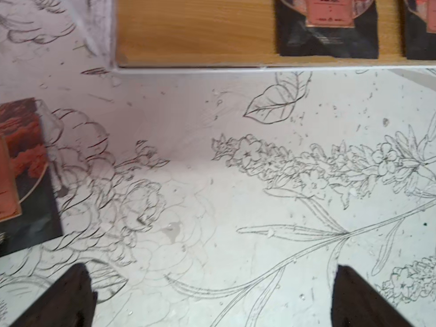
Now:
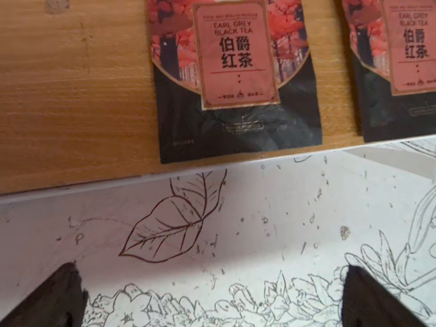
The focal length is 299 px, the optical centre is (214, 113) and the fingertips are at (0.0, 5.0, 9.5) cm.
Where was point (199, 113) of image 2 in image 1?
[304, 27]
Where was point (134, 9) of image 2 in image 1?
out of view
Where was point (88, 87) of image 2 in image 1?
[233, 6]
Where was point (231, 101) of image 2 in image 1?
[324, 22]
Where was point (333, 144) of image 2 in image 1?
[385, 60]
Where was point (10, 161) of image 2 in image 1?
[189, 45]
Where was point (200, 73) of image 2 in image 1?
[306, 2]
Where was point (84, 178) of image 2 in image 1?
[229, 61]
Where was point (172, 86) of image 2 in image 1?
[288, 9]
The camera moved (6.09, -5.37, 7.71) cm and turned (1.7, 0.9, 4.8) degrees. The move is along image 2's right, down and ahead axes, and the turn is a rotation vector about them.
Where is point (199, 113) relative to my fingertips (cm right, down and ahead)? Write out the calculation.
Match in image 1: (304, 27)
Lens distortion: small
Without the rotation = (304, 27) rotated by (-1.7, -0.9, -4.8) degrees = (291, 30)
Disparity in x = 291 - 199 = 92 px
Pixels from centre = 291 - 214 = 77 px
Depth = (focal length × move right - pixels from centre × move ahead) / disparity = (299 × 6.09 - 77 × 7.71) / 92 = (1820.91 - 593.67) / 92 = 1227.24 / 92 = 13.3 cm
Right of the camera = (x - centre x) × depth / focal length = (199 - 214) × 13.3 / 299 = -0.7 cm
Down from the camera = (y - centre y) × depth / focal length = (113 - 113) × 13.3 / 299 = 0.0 cm
From the fingertips = (right, down, depth) - fingertips = (-0.7, 0.0, 13.3) - (0.0, 5.0, 9.5) = (-0.7, -5.0, 3.8) cm
If I closed now, would that point be between the fingertips? no
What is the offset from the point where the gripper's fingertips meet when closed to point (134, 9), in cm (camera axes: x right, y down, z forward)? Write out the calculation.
Match in image 1: out of view, so can't triangulate
Depth by eye ≈ 13.9 cm
Right of the camera ≈ -3.7 cm
Down from the camera ≈ -4.5 cm
From the fingertips = (right, down, depth) - fingertips = (-3.7, -4.5, 13.9) - (0.0, 5.0, 9.5) = (-3.7, -9.5, 4.4) cm
If I closed now, would that point be between the fingertips? no
